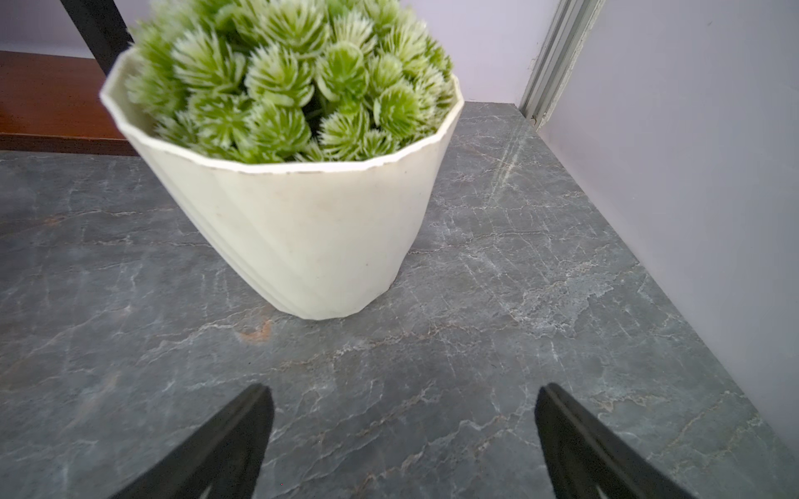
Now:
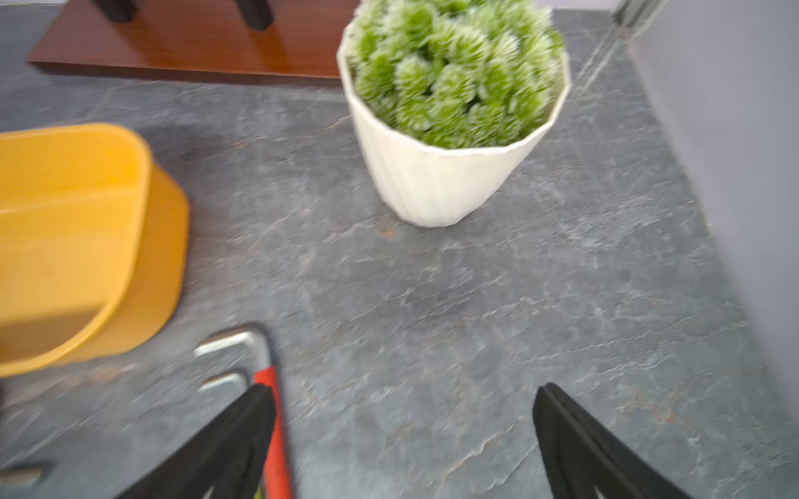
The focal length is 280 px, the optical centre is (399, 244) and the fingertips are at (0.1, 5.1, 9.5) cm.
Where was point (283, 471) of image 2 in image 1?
out of view
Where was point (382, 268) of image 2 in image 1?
[234, 395]
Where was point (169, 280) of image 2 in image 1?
out of view
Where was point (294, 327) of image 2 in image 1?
out of view
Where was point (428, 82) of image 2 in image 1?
[239, 76]
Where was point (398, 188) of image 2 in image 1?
[229, 253]
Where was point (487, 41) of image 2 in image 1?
[327, 25]
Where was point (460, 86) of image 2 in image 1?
[289, 79]
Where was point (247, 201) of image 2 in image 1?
[24, 302]
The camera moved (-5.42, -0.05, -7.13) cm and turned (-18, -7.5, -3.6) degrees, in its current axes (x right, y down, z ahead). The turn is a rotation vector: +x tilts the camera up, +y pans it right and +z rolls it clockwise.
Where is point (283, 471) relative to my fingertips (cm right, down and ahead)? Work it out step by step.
Same point in image 1: out of view, so can't triangulate
Estimated depth ≈ 18.9 cm
Right of the camera ≈ -7.8 cm
Down from the camera ≈ 14.3 cm
Offset = (right, down, depth) - fingertips = (-7.8, 14.3, 18.9) - (0.1, 5.1, 9.5) = (-7.9, 9.2, 9.4) cm
Would the fingertips close on that exact spot? no
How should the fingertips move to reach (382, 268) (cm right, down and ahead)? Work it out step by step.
Same point in image 1: (234, 395)
Lens distortion: small
Without the rotation = (234, 395) rotated by (18, 7.5, 3.6) degrees = (288, 282)
Parallax in x = 288 - 382 = -94 px
Pixels from centre = 288 - 399 = -111 px
Depth = (focal length * move right - pixels from centre * move ahead) / parallax = (280 * (-5.42) - (-111) * (-7.13)) / (-94) = (-1517.6 - 791.43) / (-94) = -2309.03 / (-94) = 24.6 cm
Right of the camera ≈ -1.5 cm
Down from the camera ≈ 1.9 cm
Offset = (right, down, depth) - fingertips = (-1.5, 1.9, 24.6) - (0.1, 5.1, 9.5) = (-1.6, -3.2, 15.1) cm
Would the fingertips close on that exact spot? no
